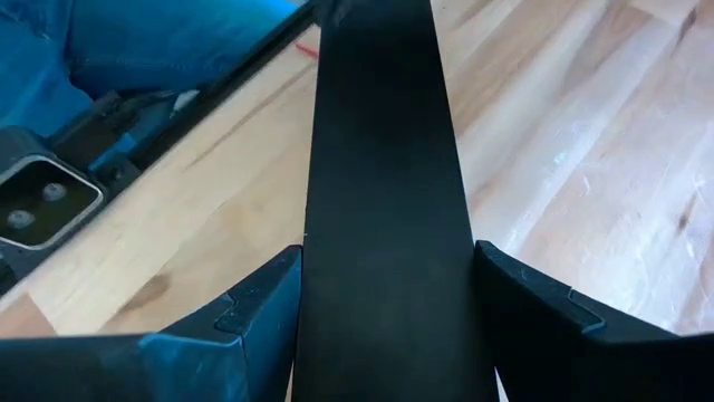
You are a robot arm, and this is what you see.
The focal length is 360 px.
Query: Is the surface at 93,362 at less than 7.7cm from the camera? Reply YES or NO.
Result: YES
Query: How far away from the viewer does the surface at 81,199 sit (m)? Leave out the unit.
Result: 0.187
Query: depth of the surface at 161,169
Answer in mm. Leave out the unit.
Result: 212
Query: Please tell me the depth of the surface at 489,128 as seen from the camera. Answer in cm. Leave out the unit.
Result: 21.1
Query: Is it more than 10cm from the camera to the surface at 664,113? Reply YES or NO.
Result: YES
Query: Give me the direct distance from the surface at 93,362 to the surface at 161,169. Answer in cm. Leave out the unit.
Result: 20.2
